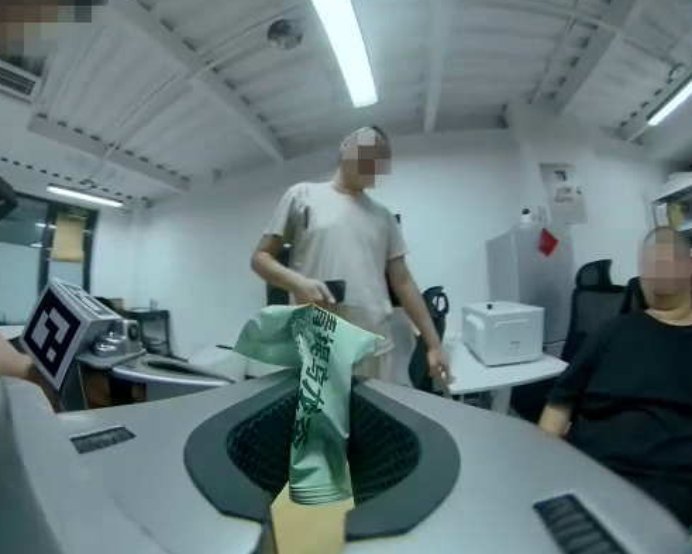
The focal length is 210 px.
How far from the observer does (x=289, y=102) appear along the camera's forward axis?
2.137 m

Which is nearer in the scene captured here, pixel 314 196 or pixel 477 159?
pixel 314 196

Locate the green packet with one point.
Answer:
(307, 386)

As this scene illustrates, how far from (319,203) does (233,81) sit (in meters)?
2.301

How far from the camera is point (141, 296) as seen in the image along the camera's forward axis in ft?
10.641

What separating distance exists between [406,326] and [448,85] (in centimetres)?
316.4

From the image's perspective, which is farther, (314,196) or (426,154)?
(426,154)

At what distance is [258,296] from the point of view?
292.5cm

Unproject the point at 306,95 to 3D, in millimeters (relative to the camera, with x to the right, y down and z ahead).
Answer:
(-434, -2238, 2071)

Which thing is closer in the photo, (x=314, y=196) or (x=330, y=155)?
(x=314, y=196)

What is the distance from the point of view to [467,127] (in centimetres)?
262.6

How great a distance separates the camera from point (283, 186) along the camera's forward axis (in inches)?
116.85

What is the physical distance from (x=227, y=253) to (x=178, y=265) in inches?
46.37

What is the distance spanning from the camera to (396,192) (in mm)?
2735

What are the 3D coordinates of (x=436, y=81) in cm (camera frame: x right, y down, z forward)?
(108.1, -216.4, 178.5)

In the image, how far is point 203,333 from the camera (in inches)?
119.02

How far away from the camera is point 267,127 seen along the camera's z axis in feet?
8.215

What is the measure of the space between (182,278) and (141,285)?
52.89 inches
